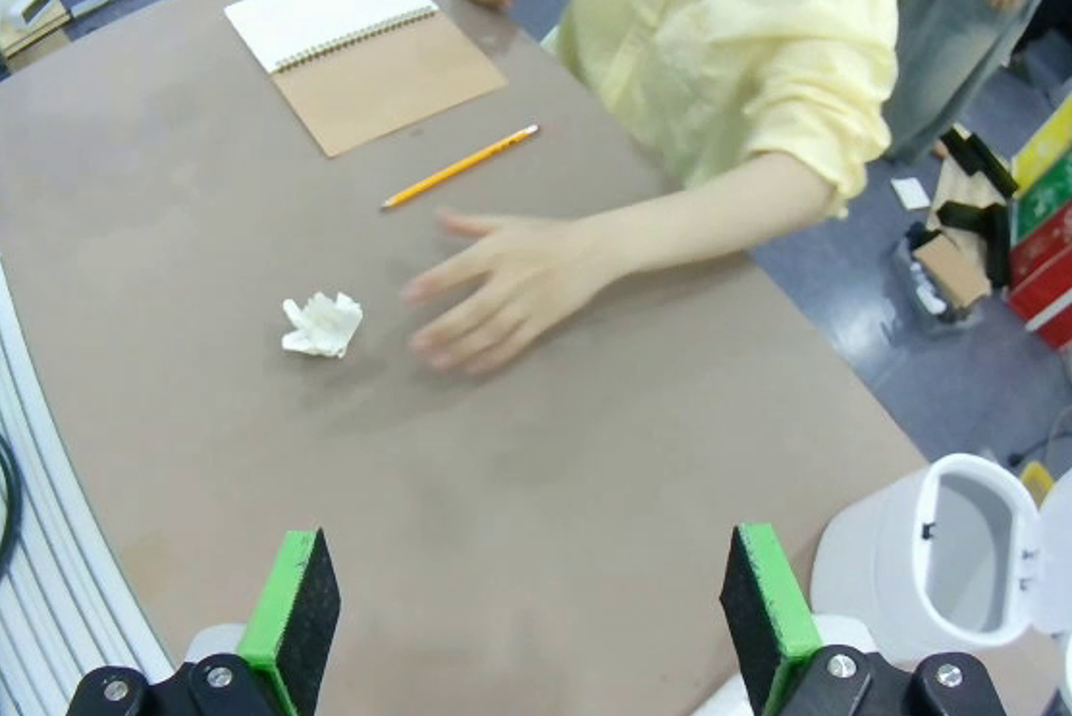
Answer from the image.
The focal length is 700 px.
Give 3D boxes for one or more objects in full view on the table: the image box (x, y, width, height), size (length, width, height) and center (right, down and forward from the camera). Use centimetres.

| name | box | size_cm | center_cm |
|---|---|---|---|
| crumpled white paper | [281, 291, 81, 68] | [5.8, 4.0, 3.0] | [-16.4, -2.3, 51.9] |

